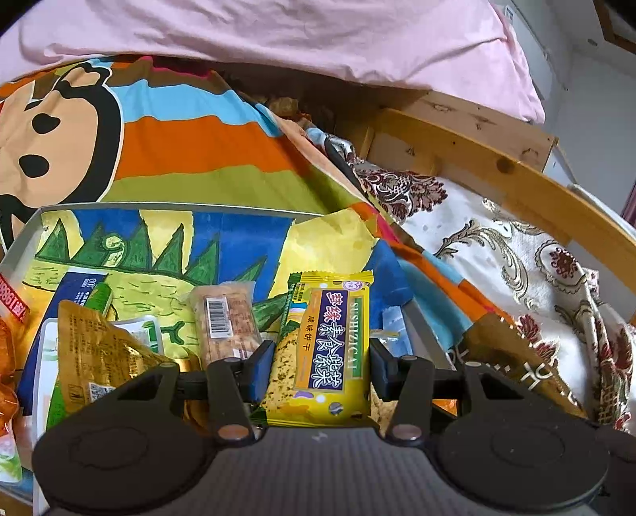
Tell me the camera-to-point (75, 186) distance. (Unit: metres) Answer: 0.232 m
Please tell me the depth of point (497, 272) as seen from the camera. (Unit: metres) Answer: 0.283 m
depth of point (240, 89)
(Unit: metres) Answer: 0.458 m
